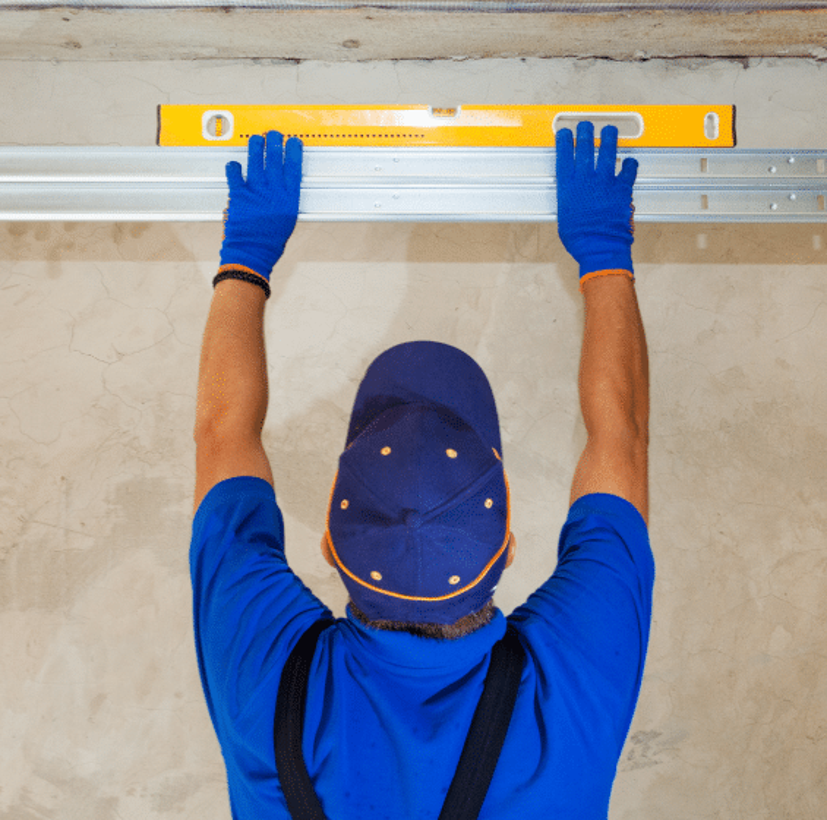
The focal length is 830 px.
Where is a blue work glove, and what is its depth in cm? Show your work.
Pixel: (595, 201)
Edges: (584, 120), (605, 270)
Span in pixels = √((605 - 584)² + (270 - 120)²) = 151 px
Real span ≈ 20.0 cm
Depth = focal length × real span / span in pixels = 830 × 20.0 / 151 = 109.9 cm
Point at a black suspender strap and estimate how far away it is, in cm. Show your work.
Pixel: (296, 727)
Edges: (293, 819), (316, 621)
Span in pixels = √((316 - 293)² + (819 - 621)²) = 199 px
Real span ≈ 20.2 cm
Depth = focal length × real span / span in pixels = 830 × 20.2 / 199 = 84.3 cm
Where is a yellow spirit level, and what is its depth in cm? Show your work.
Pixel: (444, 123)
Edges: (158, 123), (734, 123)
Span in pixels = 734 - 158 = 576 px
Real span ≈ 78.4 cm
Depth = focal length × real span / span in pixels = 830 × 78.4 / 576 = 113.0 cm
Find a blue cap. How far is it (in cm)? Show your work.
Pixel: (422, 488)
Edges: (416, 623), (428, 341)
Span in pixels = √((428 - 416)² + (623 - 341)²) = 282 px
Real span ≈ 28.9 cm
Depth = focal length × real span / span in pixels = 830 × 28.9 / 282 = 85.1 cm
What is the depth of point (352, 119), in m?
1.123
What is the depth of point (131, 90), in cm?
154.8
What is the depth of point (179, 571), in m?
1.556
